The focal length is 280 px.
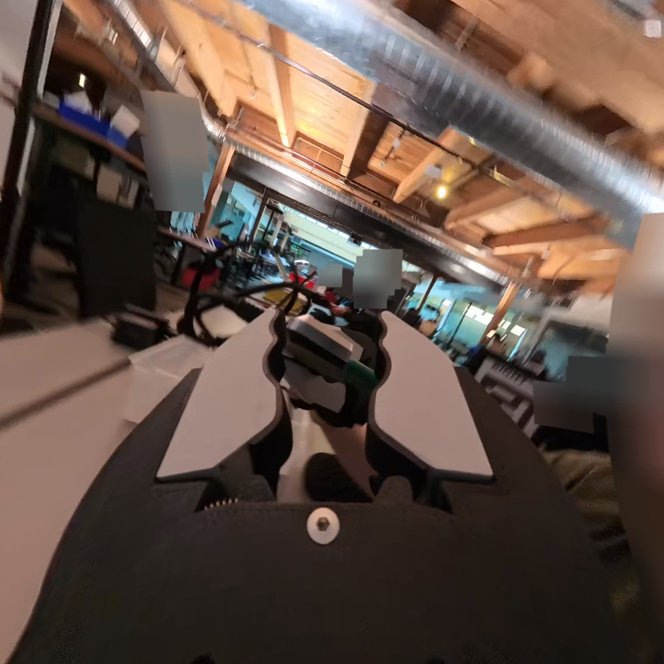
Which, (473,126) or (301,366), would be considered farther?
(473,126)

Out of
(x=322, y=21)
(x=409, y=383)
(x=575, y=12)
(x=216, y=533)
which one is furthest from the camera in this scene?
(x=322, y=21)

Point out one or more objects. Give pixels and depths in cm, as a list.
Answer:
- small black box (136, 329): 62.9 cm
- white table (54, 395): 41.5 cm
- switch (320, 344): 15.9 cm
- green plug (359, 370): 17.7 cm

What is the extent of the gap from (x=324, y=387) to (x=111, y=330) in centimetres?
68.0

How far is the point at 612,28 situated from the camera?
1.635 meters

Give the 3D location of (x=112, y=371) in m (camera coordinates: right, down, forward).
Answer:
(-0.415, 0.075, 0.526)

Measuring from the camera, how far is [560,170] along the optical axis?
2.312 m

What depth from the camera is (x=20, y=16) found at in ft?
11.194

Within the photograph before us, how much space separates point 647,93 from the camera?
1.771 meters

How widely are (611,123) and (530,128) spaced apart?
1168 millimetres

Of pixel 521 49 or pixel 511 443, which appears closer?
pixel 511 443

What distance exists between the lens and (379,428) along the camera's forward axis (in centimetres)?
7.2

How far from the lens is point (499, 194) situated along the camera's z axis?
4.357 m

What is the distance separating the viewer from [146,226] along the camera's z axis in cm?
110.4

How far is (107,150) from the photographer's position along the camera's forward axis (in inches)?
72.59

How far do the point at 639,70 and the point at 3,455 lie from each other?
314.8 cm

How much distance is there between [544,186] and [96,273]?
15.087 feet

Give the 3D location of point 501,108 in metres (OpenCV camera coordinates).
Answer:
(1.245, -1.639, 2.045)
